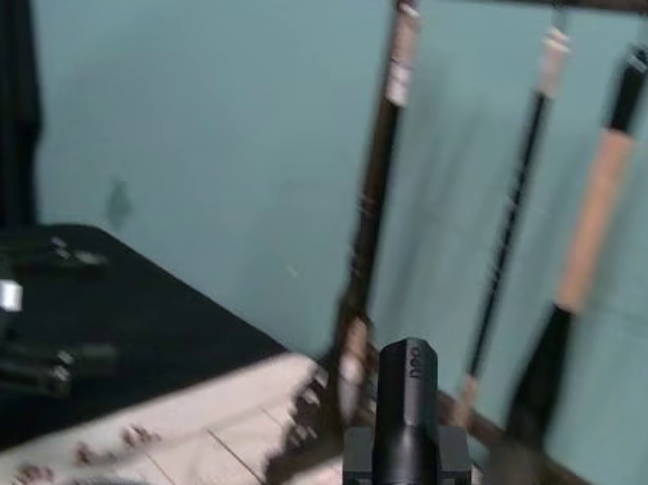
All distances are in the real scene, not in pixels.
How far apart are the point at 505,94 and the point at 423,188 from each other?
98mm

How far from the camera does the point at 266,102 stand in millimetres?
562

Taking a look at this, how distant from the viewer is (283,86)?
54.6cm

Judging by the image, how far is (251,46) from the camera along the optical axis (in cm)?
56.0

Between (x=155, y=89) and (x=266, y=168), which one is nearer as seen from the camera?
(x=266, y=168)

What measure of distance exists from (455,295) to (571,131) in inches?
6.21

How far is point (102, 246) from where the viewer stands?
26.26 inches

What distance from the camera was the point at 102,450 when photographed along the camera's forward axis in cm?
40.5

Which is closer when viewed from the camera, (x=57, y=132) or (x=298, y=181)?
(x=298, y=181)

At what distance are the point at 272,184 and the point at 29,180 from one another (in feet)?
1.542

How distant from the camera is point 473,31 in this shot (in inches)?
16.07

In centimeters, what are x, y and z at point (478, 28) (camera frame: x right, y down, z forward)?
(10.5, -14.5, 40.5)

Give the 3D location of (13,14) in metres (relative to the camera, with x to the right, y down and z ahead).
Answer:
(-0.397, -0.293, 0.814)

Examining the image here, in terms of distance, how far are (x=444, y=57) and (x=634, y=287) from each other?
20.5 cm

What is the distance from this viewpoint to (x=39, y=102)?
2.795 ft

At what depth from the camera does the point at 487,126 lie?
1.371 ft

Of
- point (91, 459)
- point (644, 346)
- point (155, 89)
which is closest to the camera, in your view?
point (644, 346)

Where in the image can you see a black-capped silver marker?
[409, 386]
